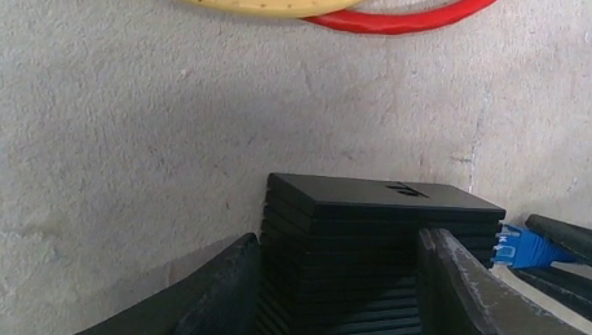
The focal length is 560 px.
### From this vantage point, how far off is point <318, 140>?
0.16 m.

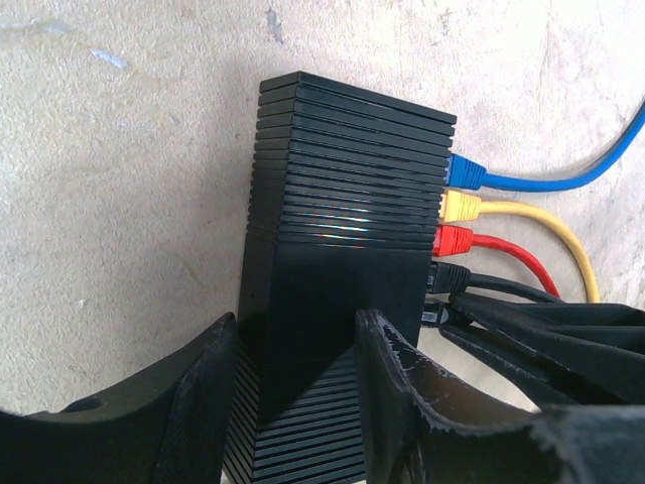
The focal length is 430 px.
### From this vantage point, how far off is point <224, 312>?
0.15 m.

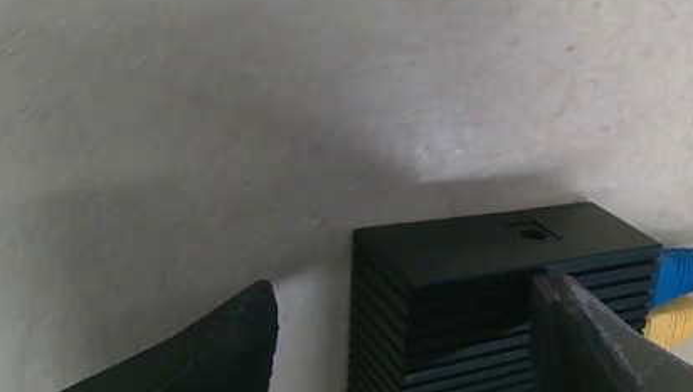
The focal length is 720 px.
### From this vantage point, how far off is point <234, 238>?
0.15 m.

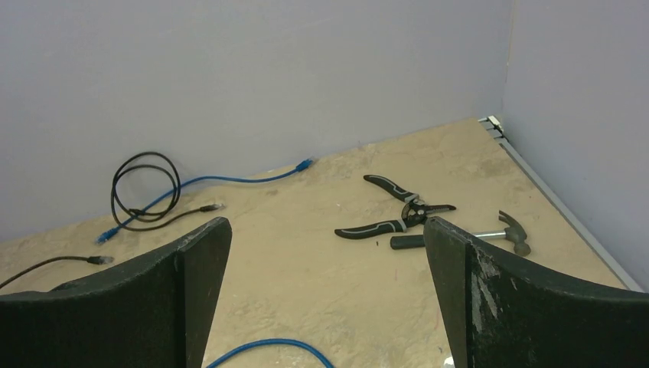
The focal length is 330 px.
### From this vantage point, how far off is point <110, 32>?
0.49 m.

